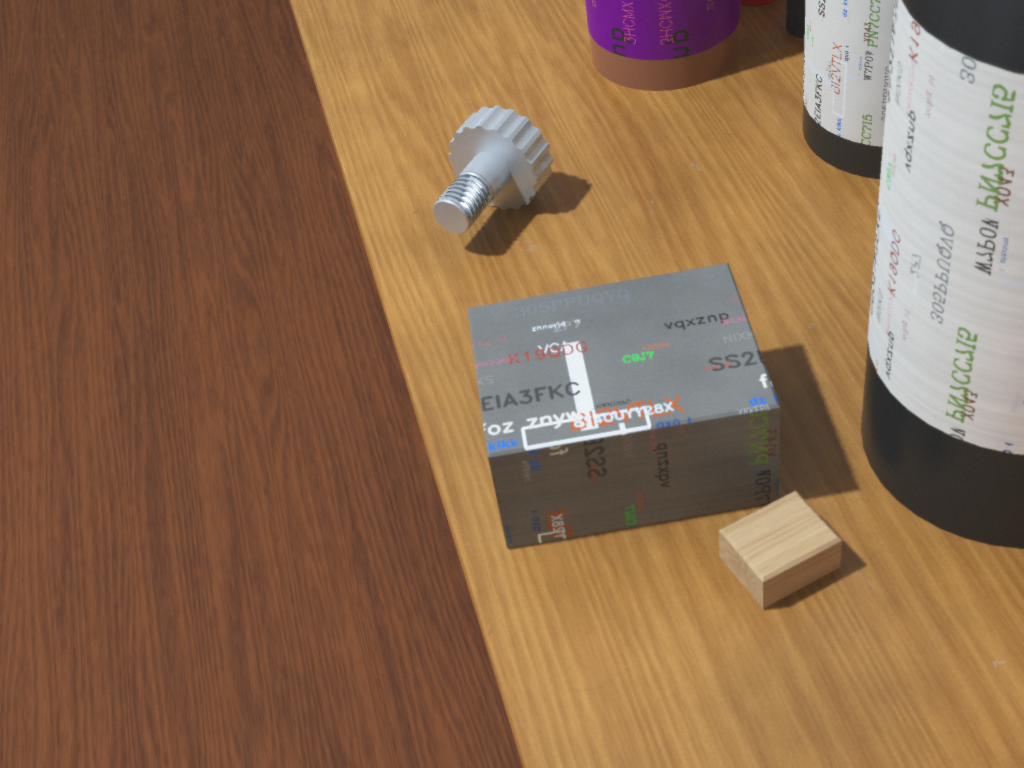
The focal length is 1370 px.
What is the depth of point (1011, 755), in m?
0.346
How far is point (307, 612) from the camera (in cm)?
141.7
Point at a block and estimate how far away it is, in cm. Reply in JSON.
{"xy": [780, 549], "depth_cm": 38.3}
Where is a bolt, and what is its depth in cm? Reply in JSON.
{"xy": [492, 167], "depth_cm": 50.7}
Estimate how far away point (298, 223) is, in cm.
188.6
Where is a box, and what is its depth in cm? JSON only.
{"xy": [624, 405], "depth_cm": 38.9}
